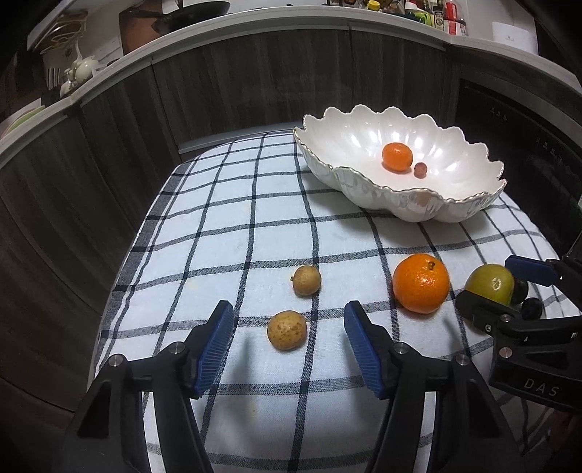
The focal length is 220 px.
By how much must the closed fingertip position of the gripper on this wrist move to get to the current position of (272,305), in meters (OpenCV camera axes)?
(-0.012, 0.010, 0.039)

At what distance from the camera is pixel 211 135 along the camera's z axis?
24.82 inches

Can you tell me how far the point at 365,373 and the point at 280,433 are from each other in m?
0.075

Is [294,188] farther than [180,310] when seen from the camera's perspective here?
Yes

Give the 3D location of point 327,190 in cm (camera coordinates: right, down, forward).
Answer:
(4.8, -7.0, 26.6)

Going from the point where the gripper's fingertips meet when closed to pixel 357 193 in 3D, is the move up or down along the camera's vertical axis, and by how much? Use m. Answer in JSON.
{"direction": "up", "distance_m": 0.082}

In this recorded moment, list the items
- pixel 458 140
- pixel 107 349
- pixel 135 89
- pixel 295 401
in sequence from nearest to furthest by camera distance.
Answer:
pixel 295 401
pixel 107 349
pixel 458 140
pixel 135 89

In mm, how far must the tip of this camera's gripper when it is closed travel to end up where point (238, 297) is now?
61

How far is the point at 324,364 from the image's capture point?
133 mm

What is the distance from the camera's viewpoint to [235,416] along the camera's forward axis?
0.363 feet

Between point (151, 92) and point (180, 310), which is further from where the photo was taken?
point (151, 92)

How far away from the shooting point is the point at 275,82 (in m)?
0.523

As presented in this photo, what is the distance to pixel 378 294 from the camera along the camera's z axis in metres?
0.165

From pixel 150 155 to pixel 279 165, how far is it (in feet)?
2.007

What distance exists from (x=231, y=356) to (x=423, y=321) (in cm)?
14.5

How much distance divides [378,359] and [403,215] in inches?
5.81

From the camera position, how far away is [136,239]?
0.231 m

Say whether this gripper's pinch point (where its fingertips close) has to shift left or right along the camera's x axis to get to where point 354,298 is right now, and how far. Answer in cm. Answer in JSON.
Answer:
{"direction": "right", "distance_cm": 5.2}

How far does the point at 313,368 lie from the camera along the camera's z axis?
0.132 meters

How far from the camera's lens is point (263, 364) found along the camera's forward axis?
5.37 inches

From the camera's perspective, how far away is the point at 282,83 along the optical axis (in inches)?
20.73

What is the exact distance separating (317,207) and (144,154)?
2.392 feet

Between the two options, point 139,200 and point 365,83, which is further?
point 139,200

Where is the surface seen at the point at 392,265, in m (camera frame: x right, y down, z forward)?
(0.092, 0.016, 0.182)

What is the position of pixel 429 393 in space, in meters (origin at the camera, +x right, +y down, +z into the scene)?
(0.094, 0.097, 0.103)

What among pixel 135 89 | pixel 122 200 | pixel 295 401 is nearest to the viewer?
pixel 295 401

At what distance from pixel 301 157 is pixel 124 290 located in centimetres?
30.3
